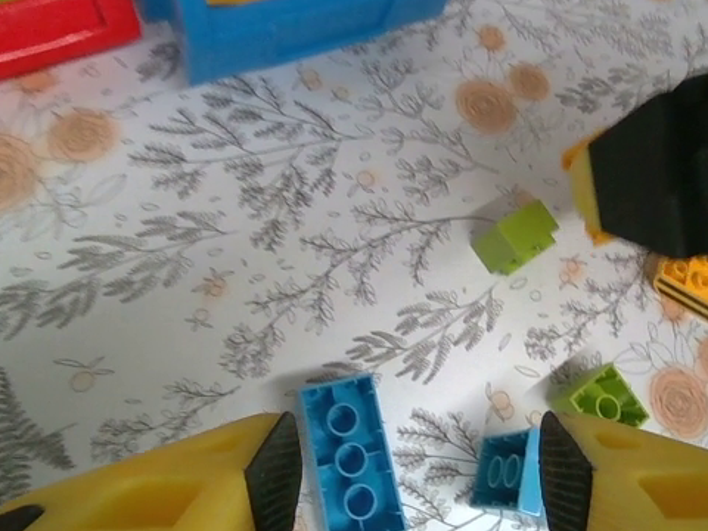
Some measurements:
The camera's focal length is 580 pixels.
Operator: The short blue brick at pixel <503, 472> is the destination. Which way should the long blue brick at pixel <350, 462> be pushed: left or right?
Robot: Right.
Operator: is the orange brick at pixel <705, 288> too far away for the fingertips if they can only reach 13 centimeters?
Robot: Yes.
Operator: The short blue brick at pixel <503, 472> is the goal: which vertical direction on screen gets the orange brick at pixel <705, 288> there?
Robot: Down.
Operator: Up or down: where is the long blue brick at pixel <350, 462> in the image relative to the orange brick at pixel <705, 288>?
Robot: Down.
